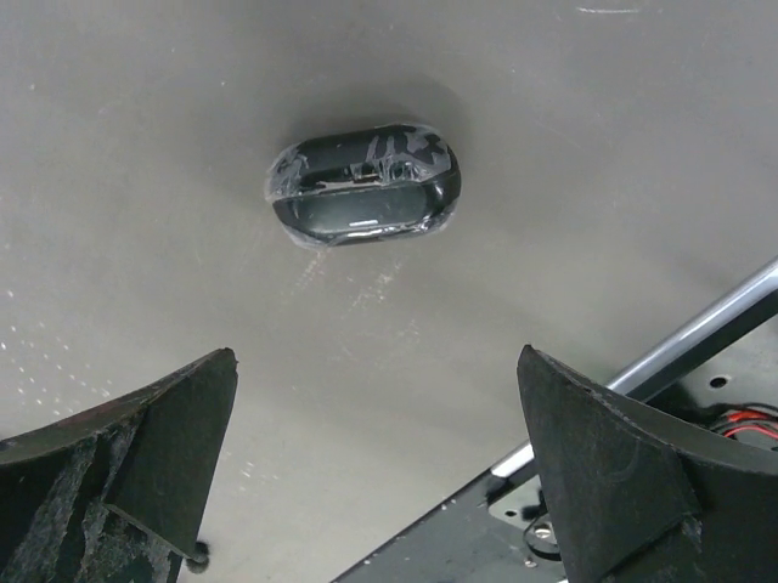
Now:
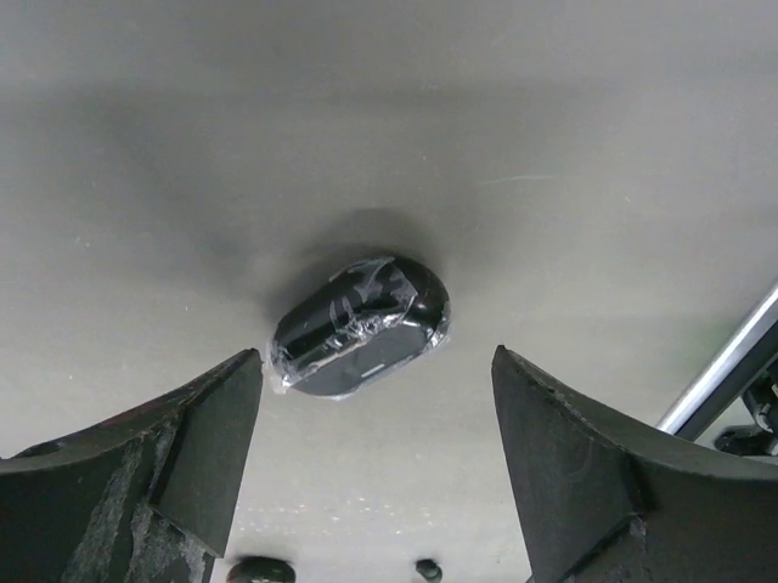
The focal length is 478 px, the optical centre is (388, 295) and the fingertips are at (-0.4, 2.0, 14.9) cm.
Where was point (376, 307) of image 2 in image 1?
[414, 156]
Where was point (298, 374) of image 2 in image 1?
[299, 188]
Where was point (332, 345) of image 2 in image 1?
[353, 172]
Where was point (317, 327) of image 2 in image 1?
[350, 150]
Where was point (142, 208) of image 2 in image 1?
out of view
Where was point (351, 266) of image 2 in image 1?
[402, 122]
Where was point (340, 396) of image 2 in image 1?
[311, 240]
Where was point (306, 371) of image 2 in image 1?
[310, 188]
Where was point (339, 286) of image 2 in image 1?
[387, 130]
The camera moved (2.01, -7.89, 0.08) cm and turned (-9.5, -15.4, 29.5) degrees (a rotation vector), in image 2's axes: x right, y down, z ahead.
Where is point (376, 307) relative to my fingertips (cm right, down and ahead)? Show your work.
In image 1: (414, 156)
Lens distortion: small
Without the rotation = (414, 156) rotated by (9.5, 15.4, -29.5) degrees = (446, 34)
Parallax in y = 34 − 307 = -273 px
Pixels from centre = 34 − 295 = -261 px
Depth = (focal length × move down − pixels from centre × move ahead) / parallax = (478 × (-7.89) − (-261) × 0.08) / (-273) = (-3771.42 − (-20.88)) / (-273) = -3750.54 / (-273) = 13.7 cm
Right of the camera = (x − centre x) × depth / focal length = (376 − 388) × 13.7 / 478 = -0.3 cm
Down from the camera = (y − centre y) × depth / focal length = (307 − 295) × 13.7 / 478 = 0.3 cm
From the fingertips = (right, down, depth) − fingertips = (-0.3, 0.3, 13.7) − (-0.4, 2.0, 14.9) = (0.1, -1.7, -1.2) cm
Would closing now pinch that exact spot? no
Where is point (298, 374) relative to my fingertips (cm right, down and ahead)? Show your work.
In image 1: (299, 188)
Lens distortion: small
Without the rotation = (299, 188) rotated by (9.5, 15.4, -29.5) degrees = (360, 136)
Parallax in y = 136 − 374 = -238 px
Pixels from centre = 136 − 295 = -159 px
Depth = (focal length × move down − pixels from centre × move ahead) / parallax = (478 × (-7.89) − (-159) × 0.08) / (-238) = (-3771.42 − (-12.72)) / (-238) = -3758.7 / (-238) = 15.8 cm
Right of the camera = (x − centre x) × depth / focal length = (298 − 388) × 15.8 / 478 = -3.0 cm
Down from the camera = (y − centre y) × depth / focal length = (374 − 295) × 15.8 / 478 = 2.6 cm
From the fingertips = (right, down, depth) − fingertips = (-3.0, 2.6, 15.8) − (-0.4, 2.0, 14.9) = (-2.6, 0.6, 0.9) cm
Would closing now pinch that exact spot? maybe
